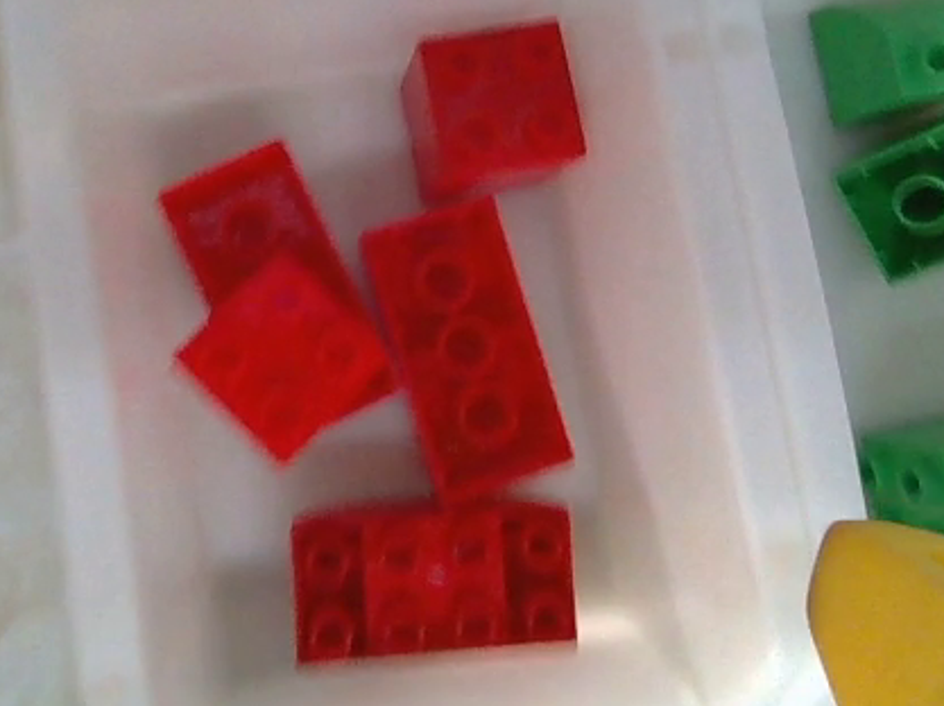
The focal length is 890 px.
Could you work out how far sideways the hand must move to line up with the green cube at pixel (936, 48)?
Options: 13.4 cm right | 13.4 cm left
13.4 cm right
Does the red lego at pixel (444, 274) lie left or right of the jaws?
Options: left | right
right
Forward distance along the gripper's axis, fingertips to the red lego at pixel (444, 274)?
Options: 11.1 cm | 6.3 cm | 2.0 cm | 3.6 cm
11.1 cm
Find how much the green cube at pixel (936, 48) is above or below the end effector axis, per the wrist camera.
Options: 2.1 cm up | 2.1 cm down
2.1 cm up
how far ahead of the gripper tips is the green cube at pixel (936, 48) along its axis
Options: 13.8 cm | 6.7 cm | 28.7 cm
13.8 cm
